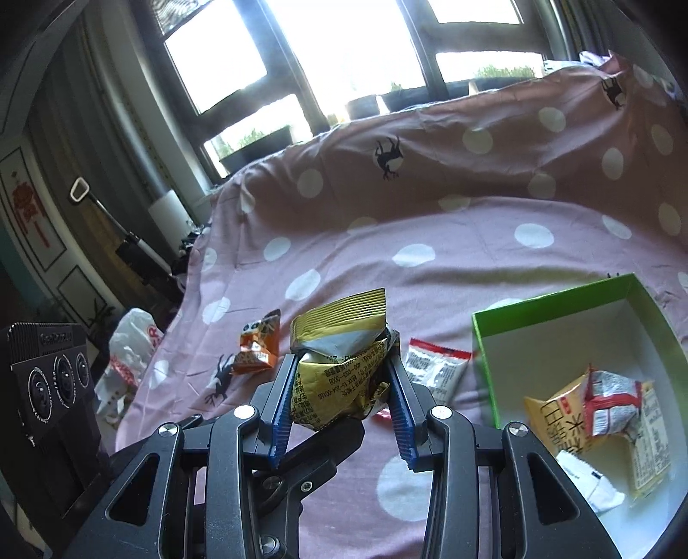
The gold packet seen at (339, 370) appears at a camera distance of 9 cm.
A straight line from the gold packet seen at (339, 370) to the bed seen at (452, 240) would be 37 cm long.
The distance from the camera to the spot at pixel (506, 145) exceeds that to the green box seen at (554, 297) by 22 cm.
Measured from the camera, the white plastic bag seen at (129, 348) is 64 cm away.
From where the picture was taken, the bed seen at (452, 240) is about 40 cm away.
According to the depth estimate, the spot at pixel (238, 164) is 125 cm from the camera.
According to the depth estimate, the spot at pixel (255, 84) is 89 cm from the camera.
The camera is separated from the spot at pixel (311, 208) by 60 cm.
